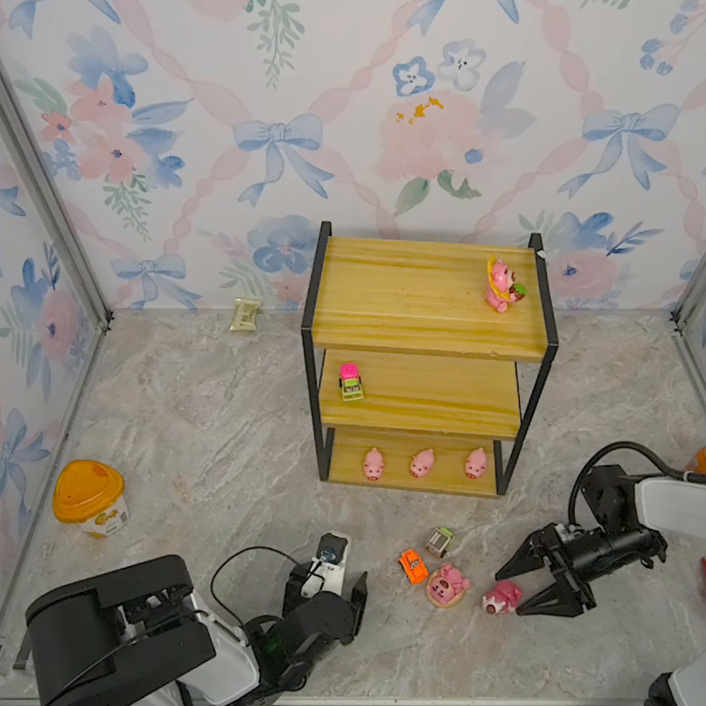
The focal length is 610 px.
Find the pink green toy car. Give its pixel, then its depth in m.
(351, 381), 0.860 m
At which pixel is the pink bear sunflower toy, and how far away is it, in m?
(503, 290), 0.724 m
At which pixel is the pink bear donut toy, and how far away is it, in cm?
(446, 587), 85.5 cm
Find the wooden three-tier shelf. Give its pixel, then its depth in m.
(427, 358), 0.720 m
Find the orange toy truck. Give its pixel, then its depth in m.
(416, 571), 0.881 m
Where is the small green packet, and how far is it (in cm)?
(245, 319), 120.0 cm
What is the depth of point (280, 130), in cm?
97.0
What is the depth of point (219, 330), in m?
1.20
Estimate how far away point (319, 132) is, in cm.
97.7
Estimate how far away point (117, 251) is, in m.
1.14
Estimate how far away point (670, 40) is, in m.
0.86
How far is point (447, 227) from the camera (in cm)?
110.5
